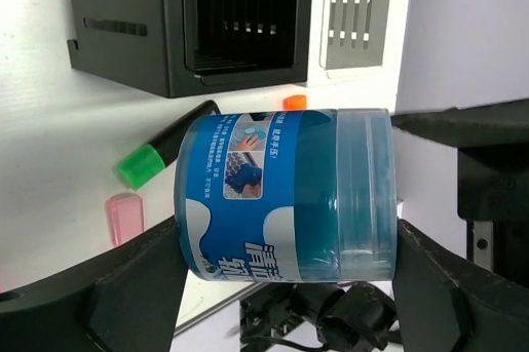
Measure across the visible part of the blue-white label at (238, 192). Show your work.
Physical span ≈ 5.7 cm
Edges: (238, 115), (238, 279)
Span in pixels = 279 - 115 = 164 px
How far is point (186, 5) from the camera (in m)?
0.19
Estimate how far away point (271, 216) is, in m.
0.12
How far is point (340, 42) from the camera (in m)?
0.36
